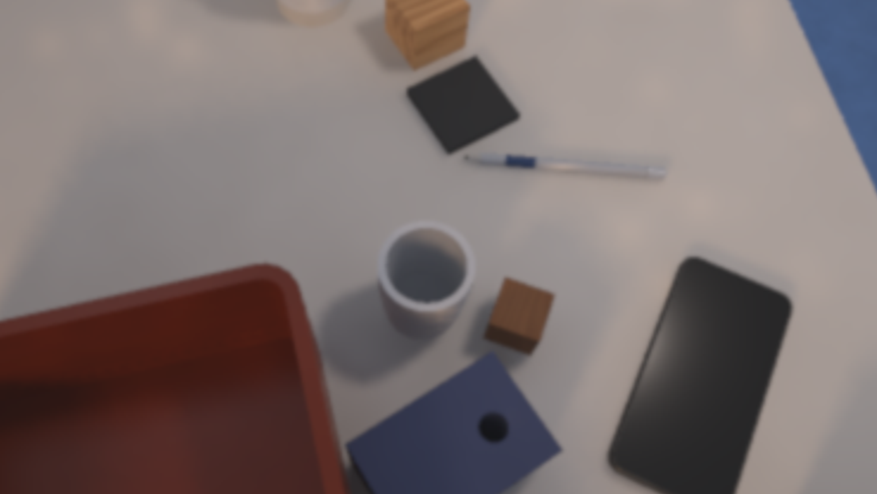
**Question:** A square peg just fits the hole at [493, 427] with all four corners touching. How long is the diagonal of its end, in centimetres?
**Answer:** 1.6 cm

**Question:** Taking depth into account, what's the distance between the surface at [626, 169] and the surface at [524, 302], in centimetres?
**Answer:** 13.1 cm

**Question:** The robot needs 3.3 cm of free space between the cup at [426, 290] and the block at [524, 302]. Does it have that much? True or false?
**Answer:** false

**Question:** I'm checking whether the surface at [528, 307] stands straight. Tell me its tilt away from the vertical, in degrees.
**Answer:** 90 deg

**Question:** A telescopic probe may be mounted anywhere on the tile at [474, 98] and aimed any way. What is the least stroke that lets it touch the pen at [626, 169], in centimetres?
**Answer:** 0.7 cm

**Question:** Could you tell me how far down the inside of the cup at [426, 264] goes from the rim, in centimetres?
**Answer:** 6.1 cm

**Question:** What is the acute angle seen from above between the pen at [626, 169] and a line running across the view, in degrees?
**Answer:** 4 deg

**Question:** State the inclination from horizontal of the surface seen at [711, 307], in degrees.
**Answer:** 0 deg

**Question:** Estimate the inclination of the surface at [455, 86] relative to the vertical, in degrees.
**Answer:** 90 deg

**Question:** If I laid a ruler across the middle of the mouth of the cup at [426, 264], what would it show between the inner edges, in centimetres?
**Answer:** 4.5 cm

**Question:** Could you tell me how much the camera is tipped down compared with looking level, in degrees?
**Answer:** 66 deg

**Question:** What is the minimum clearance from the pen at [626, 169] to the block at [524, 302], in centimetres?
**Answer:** 9.1 cm

